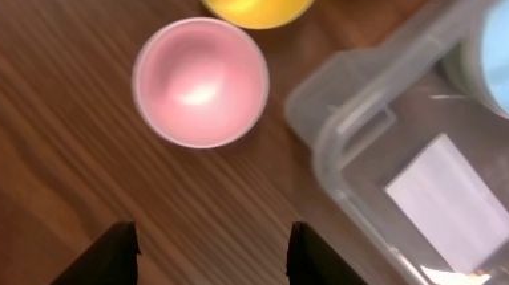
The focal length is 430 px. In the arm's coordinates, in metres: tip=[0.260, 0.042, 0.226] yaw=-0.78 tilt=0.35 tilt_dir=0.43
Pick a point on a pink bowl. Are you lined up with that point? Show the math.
Pink bowl: at (198, 70)
Where the gripper would land: (174, 95)
Offset right in the image ≈ 0.018 m
Offset up in the image ≈ 0.018 m
Image right, in the arm's axes = (cos(yaw), sin(yaw)) = (cos(-0.78), sin(-0.78)) = (0.711, -0.703)
Image up, in the arm's axes = (-sin(yaw), cos(yaw)) = (0.703, 0.711)
Move = offset right × image right + offset up × image up = 0.018 × (0.711, -0.703) + 0.018 × (0.703, 0.711) = (0.025, 0.000) m
New position = tip + move = (0.260, 0.042) + (0.025, 0.000) = (0.285, 0.042) m
Length of the move = √(0.025² + 0.000²) = 0.025 m
Lined up (within 0.02 m)? 0.025 ≥ 0.02, so no
